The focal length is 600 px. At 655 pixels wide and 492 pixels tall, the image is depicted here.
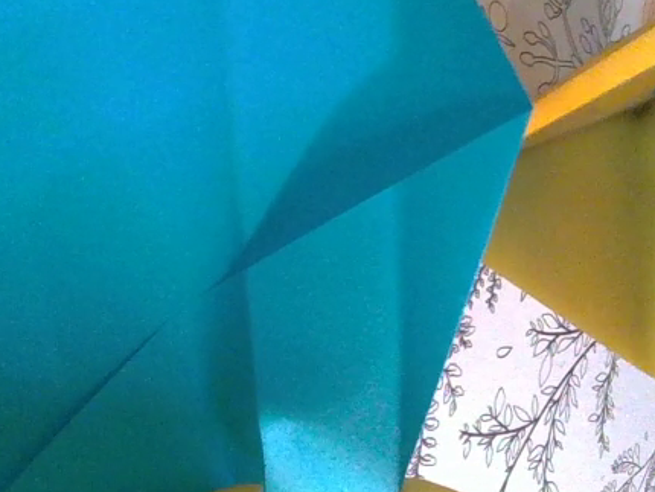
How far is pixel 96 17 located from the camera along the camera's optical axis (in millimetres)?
74

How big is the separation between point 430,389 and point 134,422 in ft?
0.15

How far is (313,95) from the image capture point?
0.09 meters

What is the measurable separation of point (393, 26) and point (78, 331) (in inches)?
2.55

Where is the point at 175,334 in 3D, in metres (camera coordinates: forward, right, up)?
(0.081, -0.021, -0.012)

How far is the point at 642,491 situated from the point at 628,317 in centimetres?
13.4

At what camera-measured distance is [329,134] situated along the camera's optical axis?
0.299ft

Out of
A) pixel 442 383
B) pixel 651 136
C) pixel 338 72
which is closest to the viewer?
pixel 651 136

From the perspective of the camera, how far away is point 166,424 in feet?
0.26

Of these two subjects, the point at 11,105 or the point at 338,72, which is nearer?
the point at 11,105

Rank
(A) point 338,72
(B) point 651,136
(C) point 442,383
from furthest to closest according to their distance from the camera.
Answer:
(C) point 442,383, (A) point 338,72, (B) point 651,136

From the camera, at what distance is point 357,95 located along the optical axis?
3.66 inches

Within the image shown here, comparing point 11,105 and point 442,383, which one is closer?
point 11,105

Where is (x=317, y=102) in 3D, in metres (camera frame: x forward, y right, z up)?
(0.090, -0.002, 0.021)

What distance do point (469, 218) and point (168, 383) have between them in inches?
2.07

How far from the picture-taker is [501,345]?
0.14 m

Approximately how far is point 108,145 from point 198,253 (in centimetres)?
1.8

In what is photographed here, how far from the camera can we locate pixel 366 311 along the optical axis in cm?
9.2

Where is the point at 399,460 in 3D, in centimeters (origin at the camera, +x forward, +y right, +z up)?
(9.6, 1.2, -3.6)

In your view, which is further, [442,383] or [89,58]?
[442,383]

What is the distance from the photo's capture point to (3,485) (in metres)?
0.07

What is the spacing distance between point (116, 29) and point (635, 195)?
0.07m

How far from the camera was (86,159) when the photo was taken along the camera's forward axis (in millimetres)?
74
